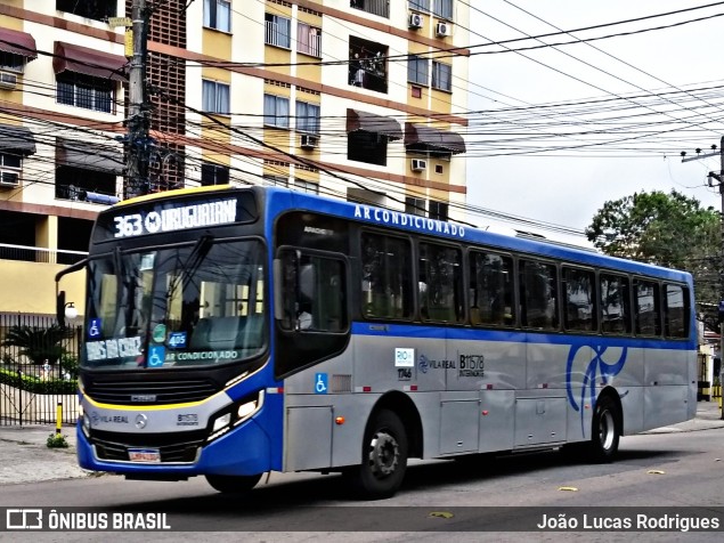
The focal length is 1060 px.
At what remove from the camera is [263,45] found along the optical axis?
40.5 metres

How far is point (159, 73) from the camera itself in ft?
121

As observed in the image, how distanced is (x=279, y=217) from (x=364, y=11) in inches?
1338

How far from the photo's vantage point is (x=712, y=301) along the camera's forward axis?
58.5 meters

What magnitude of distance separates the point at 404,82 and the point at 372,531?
36475 mm

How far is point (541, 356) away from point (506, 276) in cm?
153

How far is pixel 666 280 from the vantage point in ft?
67.1

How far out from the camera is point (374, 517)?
36.4 feet

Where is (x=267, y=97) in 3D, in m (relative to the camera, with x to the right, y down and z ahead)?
(-3.60, -6.61, 40.31)

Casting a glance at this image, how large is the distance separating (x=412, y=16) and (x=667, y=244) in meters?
24.2

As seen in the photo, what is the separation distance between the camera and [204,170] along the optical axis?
3810 centimetres

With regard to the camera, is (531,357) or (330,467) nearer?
(330,467)

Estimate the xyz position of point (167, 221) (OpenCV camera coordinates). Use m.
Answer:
(-2.17, -0.55, 11.78)

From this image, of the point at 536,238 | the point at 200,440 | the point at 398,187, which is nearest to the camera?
the point at 200,440

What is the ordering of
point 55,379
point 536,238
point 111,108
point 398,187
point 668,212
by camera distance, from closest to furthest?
point 536,238, point 55,379, point 111,108, point 398,187, point 668,212

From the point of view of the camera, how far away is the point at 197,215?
1162cm

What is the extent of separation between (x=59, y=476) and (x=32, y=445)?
383 centimetres

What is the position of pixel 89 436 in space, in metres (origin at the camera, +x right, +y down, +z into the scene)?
(-3.00, 1.81, 11.67)

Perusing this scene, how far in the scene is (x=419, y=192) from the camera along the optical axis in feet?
149

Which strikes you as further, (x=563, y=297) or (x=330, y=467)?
(x=563, y=297)

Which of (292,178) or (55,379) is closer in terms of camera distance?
(55,379)

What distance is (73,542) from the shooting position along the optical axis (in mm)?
9564

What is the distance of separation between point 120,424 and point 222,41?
29.7 metres
